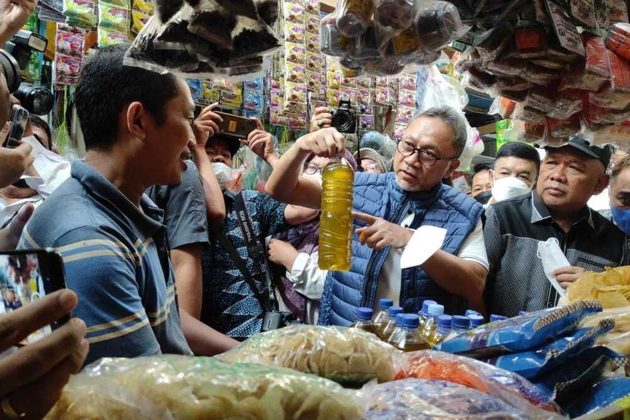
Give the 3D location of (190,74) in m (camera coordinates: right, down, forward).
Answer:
(-0.26, -0.28, 1.07)

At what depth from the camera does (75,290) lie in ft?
3.34

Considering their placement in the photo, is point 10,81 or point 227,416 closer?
point 227,416

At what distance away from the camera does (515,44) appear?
1488mm

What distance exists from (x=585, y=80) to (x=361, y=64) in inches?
28.6

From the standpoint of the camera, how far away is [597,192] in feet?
8.11

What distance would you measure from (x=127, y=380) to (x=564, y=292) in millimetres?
1559

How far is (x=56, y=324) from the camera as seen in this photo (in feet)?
1.66

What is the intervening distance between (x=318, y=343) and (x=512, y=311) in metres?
1.74

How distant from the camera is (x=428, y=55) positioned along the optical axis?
4.40 ft

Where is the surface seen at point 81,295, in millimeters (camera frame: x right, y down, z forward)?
(-462, 168, 1014)

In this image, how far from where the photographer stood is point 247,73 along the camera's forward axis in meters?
1.12

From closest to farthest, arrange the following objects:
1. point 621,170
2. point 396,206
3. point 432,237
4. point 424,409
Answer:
point 424,409
point 432,237
point 396,206
point 621,170

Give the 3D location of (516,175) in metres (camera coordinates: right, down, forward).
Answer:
(1.31, -0.22, 3.34)

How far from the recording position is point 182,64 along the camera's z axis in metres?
1.04

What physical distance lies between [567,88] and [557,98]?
6cm

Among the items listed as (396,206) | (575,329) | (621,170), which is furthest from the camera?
(621,170)

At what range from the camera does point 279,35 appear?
1.08 m

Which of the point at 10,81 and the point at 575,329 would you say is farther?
the point at 10,81

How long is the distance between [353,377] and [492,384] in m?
0.20

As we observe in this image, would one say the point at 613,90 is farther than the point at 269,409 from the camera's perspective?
Yes

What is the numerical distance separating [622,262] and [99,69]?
87.0 inches

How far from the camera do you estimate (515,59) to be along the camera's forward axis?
1.53 metres
